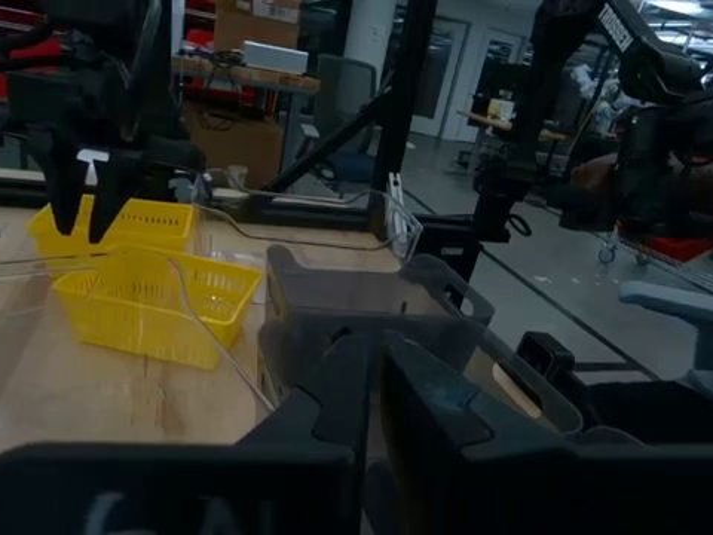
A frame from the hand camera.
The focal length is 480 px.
Estimate the distance that separates the spot at [617, 296] and the spot at [591, 366]. Measure in inches. -> ~41.5 inches
Compute the norm of the vector from the spot at [85, 439] to the spot at [0, 412]. Measure in inches. -> They're about 2.7 inches apart.
What is the distance between the camera and the spot at [137, 24]? Measure in inches. -> It's 14.4 inches away.
